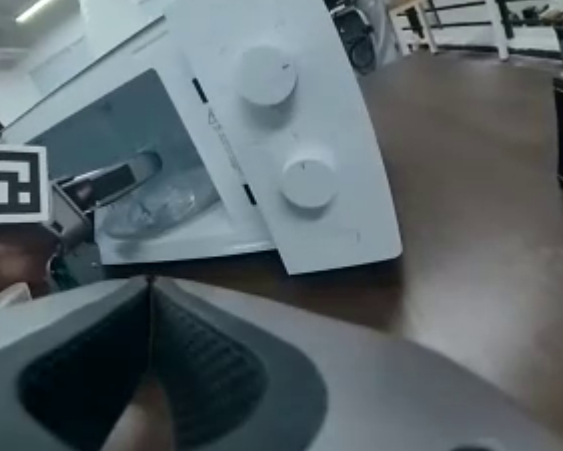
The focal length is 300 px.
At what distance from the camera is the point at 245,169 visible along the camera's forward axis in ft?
0.740

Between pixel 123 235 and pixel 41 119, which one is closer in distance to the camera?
pixel 41 119

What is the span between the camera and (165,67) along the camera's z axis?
21.0 cm

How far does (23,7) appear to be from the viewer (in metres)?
2.734

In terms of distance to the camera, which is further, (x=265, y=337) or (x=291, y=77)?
(x=291, y=77)

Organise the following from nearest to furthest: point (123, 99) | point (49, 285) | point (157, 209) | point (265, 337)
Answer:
point (265, 337) < point (49, 285) < point (123, 99) < point (157, 209)

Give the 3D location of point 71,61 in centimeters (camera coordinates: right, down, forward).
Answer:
(-352.6, -278.0, 383.1)

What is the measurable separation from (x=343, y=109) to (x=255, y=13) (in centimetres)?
8.0

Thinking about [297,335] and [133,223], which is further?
[133,223]

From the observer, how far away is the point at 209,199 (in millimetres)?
357

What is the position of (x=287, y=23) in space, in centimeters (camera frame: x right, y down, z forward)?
(1.2, -11.4, 15.7)

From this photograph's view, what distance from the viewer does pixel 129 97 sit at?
0.251 m

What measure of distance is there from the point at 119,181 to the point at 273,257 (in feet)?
0.578

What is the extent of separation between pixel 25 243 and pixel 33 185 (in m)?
0.049

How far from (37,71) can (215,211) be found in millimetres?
5928

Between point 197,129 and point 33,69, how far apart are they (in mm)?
6002

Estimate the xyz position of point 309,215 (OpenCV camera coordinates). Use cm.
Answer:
(2.1, -0.7, 24.2)

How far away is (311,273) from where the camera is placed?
30.2 centimetres

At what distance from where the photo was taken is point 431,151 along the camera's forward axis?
38.4 centimetres

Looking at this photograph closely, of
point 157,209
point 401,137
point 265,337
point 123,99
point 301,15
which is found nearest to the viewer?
point 265,337

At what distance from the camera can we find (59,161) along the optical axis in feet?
1.075

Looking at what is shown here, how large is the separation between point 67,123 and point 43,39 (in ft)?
19.070

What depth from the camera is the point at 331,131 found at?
19.9cm
